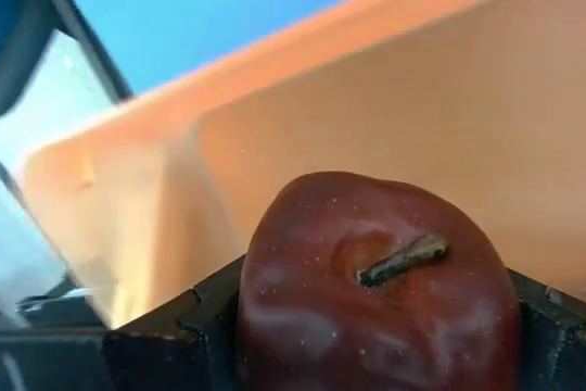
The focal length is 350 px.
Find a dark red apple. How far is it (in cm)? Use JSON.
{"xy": [380, 303], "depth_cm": 6.2}
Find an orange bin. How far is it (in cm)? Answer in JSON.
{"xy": [488, 101], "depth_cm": 11.5}
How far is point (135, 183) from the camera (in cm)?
15.7
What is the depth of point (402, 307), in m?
0.061
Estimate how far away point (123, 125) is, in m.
0.152
